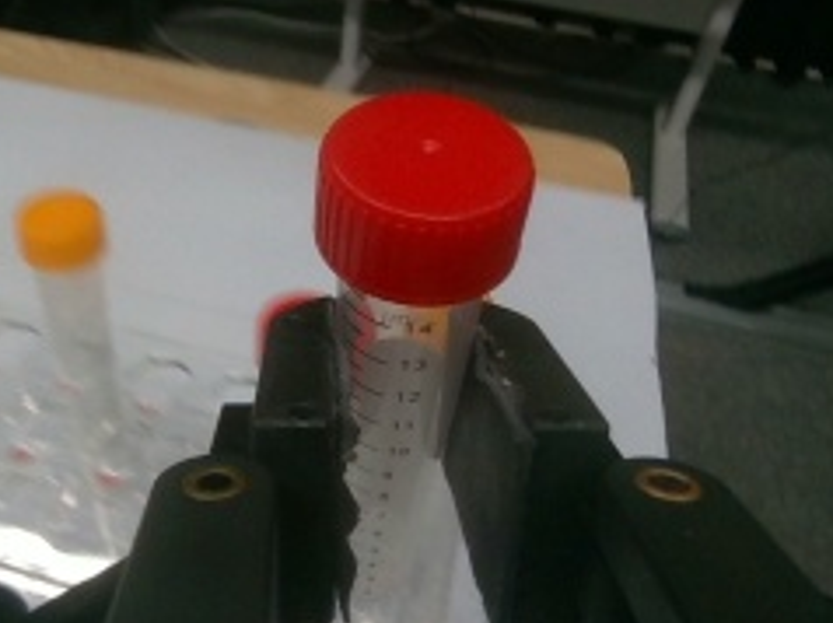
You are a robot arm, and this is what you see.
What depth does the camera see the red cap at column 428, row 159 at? around 6.7 cm
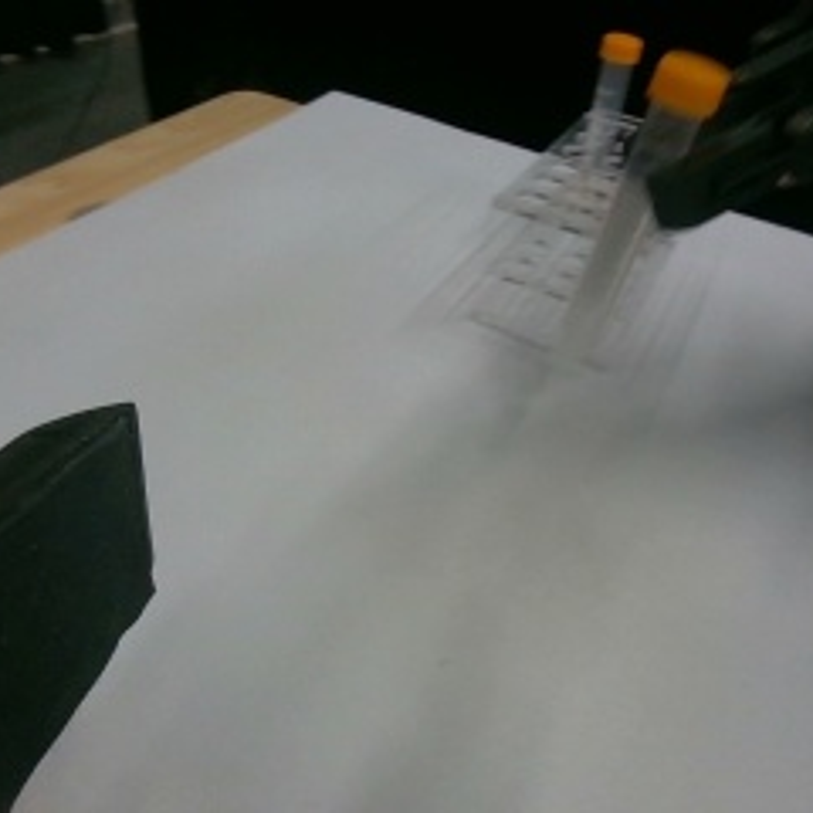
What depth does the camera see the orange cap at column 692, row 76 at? around 21.2 cm
